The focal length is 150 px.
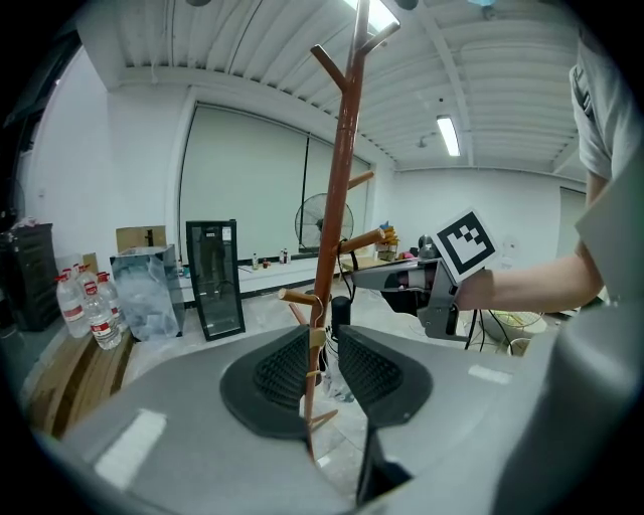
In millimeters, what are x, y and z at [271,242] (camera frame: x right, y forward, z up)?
(-768, 2121, 185)

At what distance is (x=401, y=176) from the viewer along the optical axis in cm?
345.4

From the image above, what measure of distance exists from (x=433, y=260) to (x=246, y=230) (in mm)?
2088

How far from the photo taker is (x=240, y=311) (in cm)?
123.4

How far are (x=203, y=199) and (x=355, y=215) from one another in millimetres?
2685

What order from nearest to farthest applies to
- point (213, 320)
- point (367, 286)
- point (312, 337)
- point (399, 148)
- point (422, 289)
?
point (422, 289), point (367, 286), point (312, 337), point (213, 320), point (399, 148)

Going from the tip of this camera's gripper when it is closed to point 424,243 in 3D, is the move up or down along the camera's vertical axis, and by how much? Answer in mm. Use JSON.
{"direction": "up", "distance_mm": 70}

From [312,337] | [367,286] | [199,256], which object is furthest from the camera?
[199,256]

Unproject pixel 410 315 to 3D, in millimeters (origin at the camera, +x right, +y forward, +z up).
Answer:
(1091, 1709, -762)

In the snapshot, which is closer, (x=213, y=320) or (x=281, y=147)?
(x=213, y=320)

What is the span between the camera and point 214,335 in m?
1.07

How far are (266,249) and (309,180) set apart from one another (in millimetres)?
1289

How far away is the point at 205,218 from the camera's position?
150.9cm

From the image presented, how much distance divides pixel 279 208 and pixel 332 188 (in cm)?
205.5

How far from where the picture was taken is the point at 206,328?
1.02 metres

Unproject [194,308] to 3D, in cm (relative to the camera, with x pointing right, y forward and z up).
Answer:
(-154.1, 142.9, -62.9)

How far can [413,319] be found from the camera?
1617mm

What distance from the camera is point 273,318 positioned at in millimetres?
1554

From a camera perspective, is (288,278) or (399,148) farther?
(399,148)

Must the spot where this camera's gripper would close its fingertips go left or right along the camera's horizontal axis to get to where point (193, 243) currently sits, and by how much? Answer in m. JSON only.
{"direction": "left", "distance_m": 0.947}

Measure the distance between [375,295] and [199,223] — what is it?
7.637ft

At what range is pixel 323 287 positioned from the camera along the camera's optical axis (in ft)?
0.89

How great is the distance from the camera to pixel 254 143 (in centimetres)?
163.1

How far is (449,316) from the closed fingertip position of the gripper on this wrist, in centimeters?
14.7

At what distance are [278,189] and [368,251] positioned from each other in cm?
229.1

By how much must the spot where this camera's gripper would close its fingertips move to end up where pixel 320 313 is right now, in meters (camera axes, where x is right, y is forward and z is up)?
(-0.015, 0.160, -0.054)
